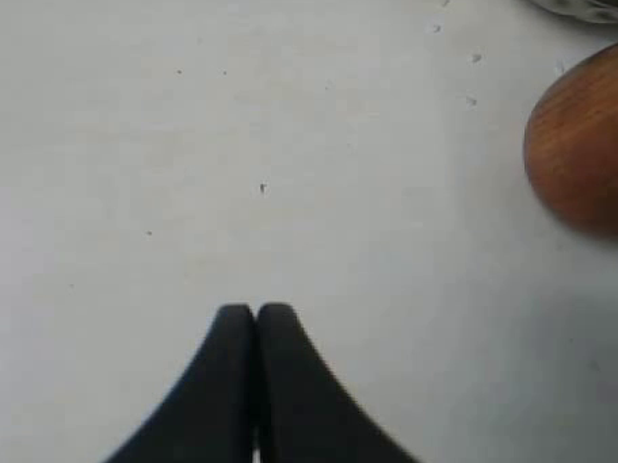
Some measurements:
* **the brown wooden cup depth (from camera):** 9 in
* **the brown wooden cup left/right from fingers:** 5 in to the right
